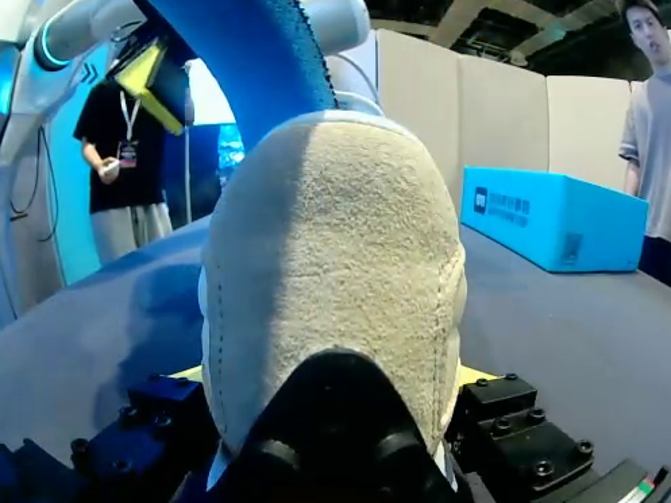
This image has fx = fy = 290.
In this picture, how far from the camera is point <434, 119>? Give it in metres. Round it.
1.71 metres
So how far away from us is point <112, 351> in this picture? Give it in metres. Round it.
0.15 metres
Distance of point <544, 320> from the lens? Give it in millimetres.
207 millimetres
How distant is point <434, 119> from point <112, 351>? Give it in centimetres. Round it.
202 centimetres
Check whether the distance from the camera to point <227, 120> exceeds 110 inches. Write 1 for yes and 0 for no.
0
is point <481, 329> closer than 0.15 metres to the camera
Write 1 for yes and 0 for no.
0
